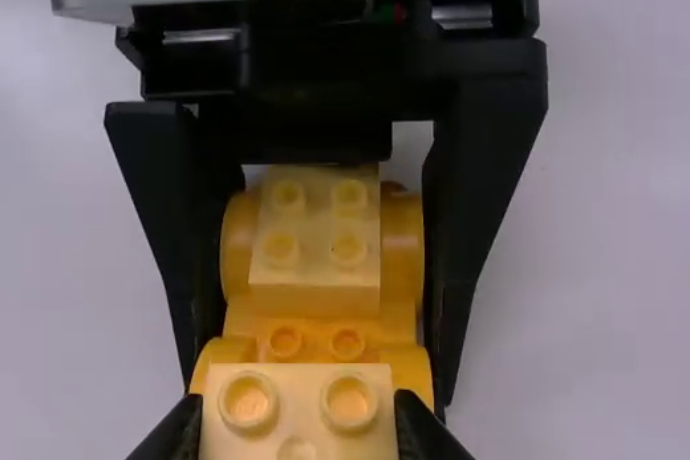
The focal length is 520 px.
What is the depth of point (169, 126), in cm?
11.9
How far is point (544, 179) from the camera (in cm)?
18.5
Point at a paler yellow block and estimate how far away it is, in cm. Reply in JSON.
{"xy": [297, 451], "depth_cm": 8.3}
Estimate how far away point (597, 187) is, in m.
0.181
